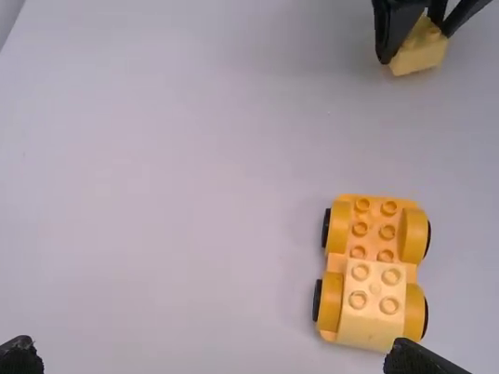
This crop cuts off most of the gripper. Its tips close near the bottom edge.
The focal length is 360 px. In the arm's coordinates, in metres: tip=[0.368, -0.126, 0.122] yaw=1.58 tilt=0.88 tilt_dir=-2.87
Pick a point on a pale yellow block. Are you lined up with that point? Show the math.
Pale yellow block: at (374, 295)
Going straight down, the gripper lands at: (282, 366)
Offset right in the picture ≈ 0.057 m
Offset up in the picture ≈ 0.035 m
Picture right, in the arm's axes = (cos(yaw), sin(yaw)) = (cos(1.58), sin(1.58)) = (-0.009, 1.000)
Picture up, in the arm's axes = (-sin(yaw), cos(yaw)) = (-1.000, -0.009)
Move = offset right · picture right + offset up · picture up = 0.057 · (-0.009, 1.000) + 0.035 · (-1.000, -0.009) = (-0.036, 0.057) m
New position = tip + move = (0.368, -0.126) + (-0.036, 0.057) = (0.332, -0.069) m
Length of the move = √((-0.036)² + 0.057²) = 0.067 m
Lined up (within 0.02 m)? 0.067 ≥ 0.02, so no
